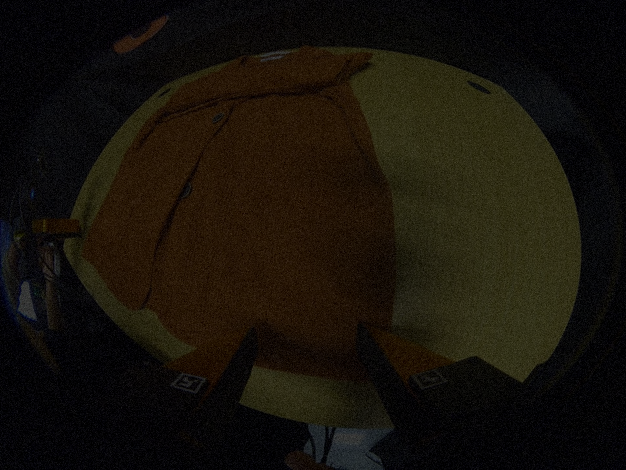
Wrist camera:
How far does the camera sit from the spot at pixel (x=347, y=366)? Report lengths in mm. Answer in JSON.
{"estimate_mm": 130}
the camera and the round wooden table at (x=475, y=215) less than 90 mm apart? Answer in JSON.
{"estimate": false}
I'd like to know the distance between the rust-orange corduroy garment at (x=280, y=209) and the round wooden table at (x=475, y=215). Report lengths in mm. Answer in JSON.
{"estimate_mm": 176}
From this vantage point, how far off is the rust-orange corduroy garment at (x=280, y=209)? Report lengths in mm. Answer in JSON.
{"estimate_mm": 170}
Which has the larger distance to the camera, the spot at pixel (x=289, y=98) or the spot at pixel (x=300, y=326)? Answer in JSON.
{"estimate": "spot at pixel (x=289, y=98)"}
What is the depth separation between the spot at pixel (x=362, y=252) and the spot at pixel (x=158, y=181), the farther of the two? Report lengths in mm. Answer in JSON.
{"estimate_mm": 55}
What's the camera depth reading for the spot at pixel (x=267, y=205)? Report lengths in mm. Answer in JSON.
{"estimate_mm": 174}
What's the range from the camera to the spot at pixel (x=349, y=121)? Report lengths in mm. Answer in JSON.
{"estimate_mm": 187}
